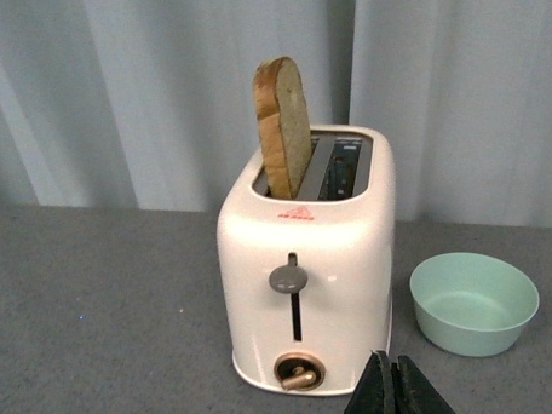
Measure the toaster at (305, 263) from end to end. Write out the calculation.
Physical span ≈ 16.8 cm
Endpoints: (305, 174), (305, 394)
Span in the image = 394 - 174 = 220 px
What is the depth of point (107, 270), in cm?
55.5
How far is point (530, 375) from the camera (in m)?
0.42
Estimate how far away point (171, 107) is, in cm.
58.0
